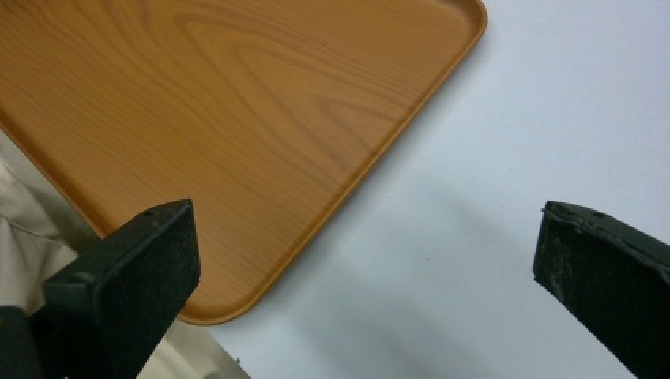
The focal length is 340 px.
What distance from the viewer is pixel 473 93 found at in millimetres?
214

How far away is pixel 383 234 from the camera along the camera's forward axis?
18.6 cm

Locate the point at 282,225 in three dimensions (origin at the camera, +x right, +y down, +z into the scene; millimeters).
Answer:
(-29, 20, 189)

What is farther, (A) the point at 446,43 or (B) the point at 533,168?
(A) the point at 446,43

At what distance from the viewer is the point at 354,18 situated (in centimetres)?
24.3

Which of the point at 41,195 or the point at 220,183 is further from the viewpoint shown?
the point at 41,195

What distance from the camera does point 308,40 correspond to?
240 millimetres

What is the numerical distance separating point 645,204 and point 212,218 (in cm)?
23.2

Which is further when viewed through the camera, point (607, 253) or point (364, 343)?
point (364, 343)

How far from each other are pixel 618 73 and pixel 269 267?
23.7cm

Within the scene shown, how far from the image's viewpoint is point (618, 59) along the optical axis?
0.211m

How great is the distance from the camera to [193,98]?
230 mm

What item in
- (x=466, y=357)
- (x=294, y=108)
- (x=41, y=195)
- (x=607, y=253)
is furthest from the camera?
(x=41, y=195)

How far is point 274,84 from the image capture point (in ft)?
0.745

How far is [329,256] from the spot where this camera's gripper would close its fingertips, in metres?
0.078

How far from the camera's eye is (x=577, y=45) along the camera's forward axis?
0.219 m

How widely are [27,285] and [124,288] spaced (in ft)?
0.948

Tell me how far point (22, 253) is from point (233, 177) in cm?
20.9

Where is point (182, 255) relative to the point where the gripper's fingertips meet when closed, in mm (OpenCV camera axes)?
(-46, 9, -29)

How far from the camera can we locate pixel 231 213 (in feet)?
0.639

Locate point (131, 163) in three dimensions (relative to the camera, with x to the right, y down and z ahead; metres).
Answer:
(-0.128, -0.016, 0.216)

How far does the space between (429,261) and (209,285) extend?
0.115m

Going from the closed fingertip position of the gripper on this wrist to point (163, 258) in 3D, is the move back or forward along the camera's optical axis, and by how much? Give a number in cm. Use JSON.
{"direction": "back", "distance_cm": 3.7}

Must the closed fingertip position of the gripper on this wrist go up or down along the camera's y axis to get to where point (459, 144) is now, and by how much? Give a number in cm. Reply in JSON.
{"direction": "up", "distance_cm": 3.3}

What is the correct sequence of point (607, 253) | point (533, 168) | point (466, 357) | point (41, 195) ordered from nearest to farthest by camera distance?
point (607, 253) < point (466, 357) < point (533, 168) < point (41, 195)

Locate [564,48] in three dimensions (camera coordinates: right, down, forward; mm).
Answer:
(148, -91, 219)

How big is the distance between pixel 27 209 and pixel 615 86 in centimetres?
45.3
